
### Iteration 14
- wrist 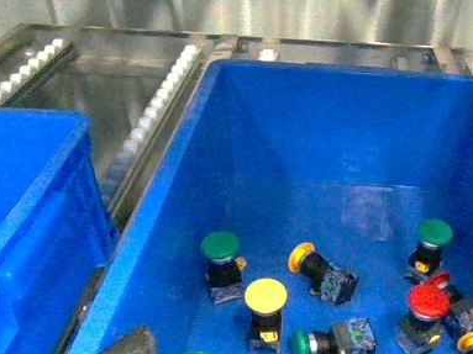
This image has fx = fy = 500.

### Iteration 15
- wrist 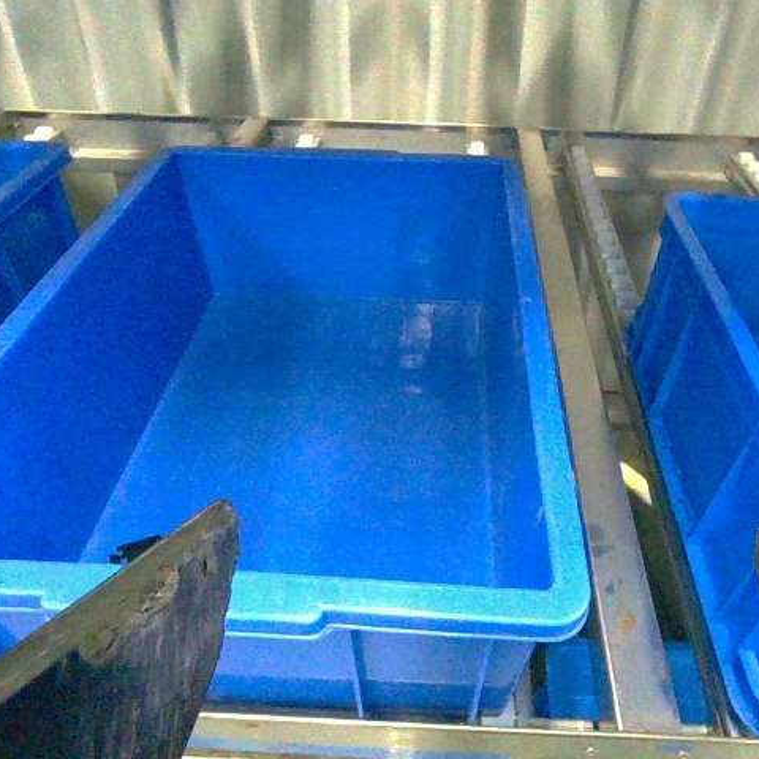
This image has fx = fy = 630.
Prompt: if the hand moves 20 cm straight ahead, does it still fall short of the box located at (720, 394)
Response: yes

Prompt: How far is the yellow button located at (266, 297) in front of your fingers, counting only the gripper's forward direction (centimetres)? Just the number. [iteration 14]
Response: 30.0

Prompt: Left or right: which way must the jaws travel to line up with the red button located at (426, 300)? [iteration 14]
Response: right

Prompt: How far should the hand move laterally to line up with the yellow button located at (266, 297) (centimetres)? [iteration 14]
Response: left: 5.1

